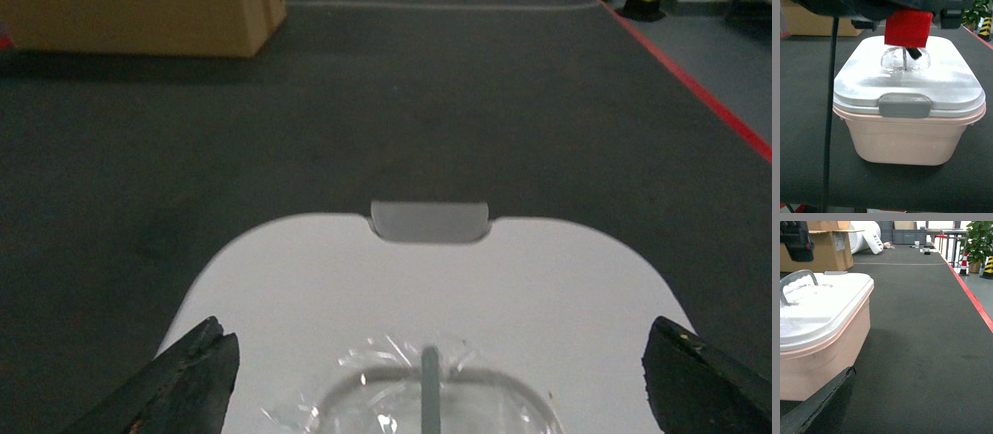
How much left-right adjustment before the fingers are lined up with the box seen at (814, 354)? left 14.7cm
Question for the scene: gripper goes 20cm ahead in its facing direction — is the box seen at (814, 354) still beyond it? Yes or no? no
